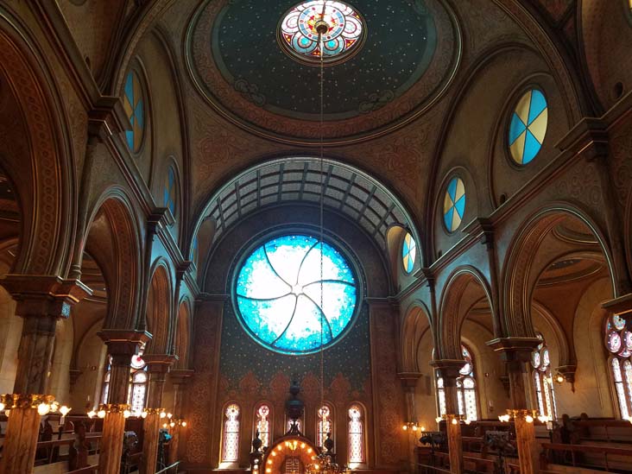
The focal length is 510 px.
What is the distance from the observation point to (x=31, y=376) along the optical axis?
24.7 ft

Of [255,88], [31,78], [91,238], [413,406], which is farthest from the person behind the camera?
[413,406]

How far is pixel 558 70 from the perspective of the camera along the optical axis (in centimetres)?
1065

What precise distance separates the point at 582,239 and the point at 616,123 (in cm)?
631

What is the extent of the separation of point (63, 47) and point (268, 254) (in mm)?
17037

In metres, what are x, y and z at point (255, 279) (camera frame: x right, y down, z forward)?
(-2.82, 1.96, 23.81)

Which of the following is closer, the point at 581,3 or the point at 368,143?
the point at 581,3

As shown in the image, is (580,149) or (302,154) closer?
(580,149)

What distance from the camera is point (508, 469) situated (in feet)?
45.6

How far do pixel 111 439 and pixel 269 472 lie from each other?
374 inches

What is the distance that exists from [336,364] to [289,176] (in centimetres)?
841

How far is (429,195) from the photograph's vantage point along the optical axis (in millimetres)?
18453

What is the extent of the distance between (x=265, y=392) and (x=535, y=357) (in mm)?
12284

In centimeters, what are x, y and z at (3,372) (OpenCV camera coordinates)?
(-1151, 498, 1891)

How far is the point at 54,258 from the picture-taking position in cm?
794

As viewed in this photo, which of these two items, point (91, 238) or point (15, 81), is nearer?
point (15, 81)

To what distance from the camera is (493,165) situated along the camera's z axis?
1438 centimetres

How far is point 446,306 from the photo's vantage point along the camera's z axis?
17.2 m

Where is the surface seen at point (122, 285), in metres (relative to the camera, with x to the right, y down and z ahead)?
(-4.51, 1.13, 11.98)

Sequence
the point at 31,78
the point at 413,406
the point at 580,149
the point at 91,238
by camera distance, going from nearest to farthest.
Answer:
the point at 31,78
the point at 580,149
the point at 91,238
the point at 413,406

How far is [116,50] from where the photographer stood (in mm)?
9547

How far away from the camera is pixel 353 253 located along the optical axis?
24.2 m

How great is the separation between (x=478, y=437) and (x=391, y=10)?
14530 mm
